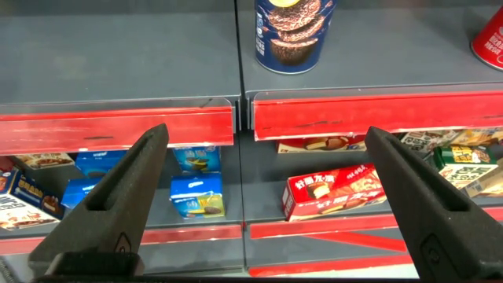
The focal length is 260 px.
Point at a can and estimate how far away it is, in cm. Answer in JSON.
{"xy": [292, 20], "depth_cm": 20.2}
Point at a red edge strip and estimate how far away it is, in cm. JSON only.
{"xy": [225, 232], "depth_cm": 53.7}
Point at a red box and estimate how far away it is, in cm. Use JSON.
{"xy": [325, 192], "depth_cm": 47.6}
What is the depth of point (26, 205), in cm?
45.2
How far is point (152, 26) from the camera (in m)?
0.295
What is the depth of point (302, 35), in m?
0.211
